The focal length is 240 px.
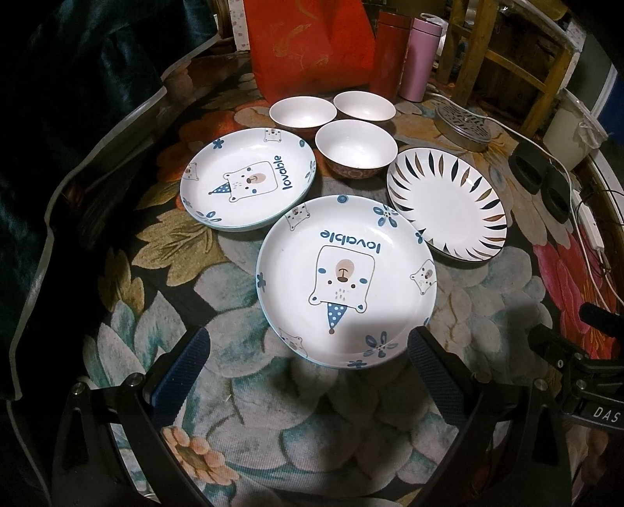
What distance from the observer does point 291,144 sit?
12.75 inches

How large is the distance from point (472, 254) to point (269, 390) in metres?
0.290

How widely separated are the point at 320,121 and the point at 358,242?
227 mm

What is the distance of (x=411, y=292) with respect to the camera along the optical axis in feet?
0.799

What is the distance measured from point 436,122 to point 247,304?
493 millimetres

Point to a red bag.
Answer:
(308, 39)

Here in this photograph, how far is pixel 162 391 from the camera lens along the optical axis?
2.39 inches

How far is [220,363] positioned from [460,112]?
64.3cm

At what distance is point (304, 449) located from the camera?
0.605 ft

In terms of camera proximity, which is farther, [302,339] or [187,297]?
[187,297]

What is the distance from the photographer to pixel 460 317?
0.243 m

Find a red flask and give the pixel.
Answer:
(390, 51)

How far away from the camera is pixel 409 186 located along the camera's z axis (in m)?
0.315

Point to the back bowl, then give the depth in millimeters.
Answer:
[365,105], 373 millimeters

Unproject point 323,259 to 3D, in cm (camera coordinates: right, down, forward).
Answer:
(1.4, 0.0, 26.6)

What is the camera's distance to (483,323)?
238 millimetres

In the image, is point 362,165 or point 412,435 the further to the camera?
point 362,165

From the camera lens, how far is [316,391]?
0.213 metres

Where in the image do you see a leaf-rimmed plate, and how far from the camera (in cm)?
(447, 203), 31.2 cm

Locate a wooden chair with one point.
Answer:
(507, 51)

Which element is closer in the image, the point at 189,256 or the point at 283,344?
the point at 283,344

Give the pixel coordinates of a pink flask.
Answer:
(421, 55)

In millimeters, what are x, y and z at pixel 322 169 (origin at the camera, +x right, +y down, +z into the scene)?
(17, -132, 335)
